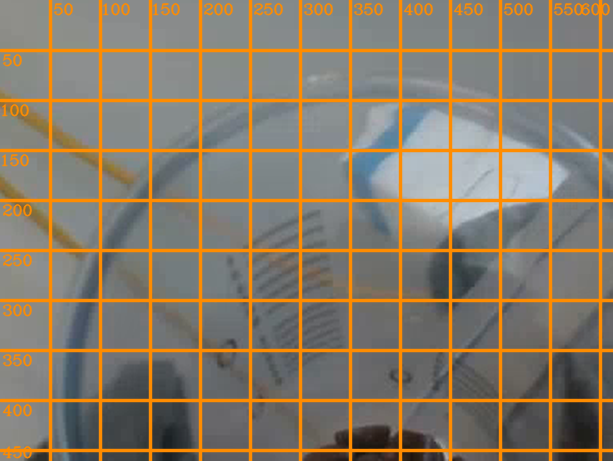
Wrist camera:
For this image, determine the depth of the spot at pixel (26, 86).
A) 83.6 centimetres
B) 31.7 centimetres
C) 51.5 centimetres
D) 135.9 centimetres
A
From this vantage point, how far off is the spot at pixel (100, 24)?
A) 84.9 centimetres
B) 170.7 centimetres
A
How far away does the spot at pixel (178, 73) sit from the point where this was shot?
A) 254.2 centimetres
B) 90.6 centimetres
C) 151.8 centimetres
B
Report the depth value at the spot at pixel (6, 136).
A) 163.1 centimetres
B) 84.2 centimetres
B
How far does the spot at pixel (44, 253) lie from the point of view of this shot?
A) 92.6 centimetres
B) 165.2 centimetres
A
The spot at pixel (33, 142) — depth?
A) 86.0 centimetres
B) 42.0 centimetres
A
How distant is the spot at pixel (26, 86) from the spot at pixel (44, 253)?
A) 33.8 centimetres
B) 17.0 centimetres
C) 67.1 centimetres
B
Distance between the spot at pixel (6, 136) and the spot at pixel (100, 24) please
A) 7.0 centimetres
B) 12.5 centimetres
B
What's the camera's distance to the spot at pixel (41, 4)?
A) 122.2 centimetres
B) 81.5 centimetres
B
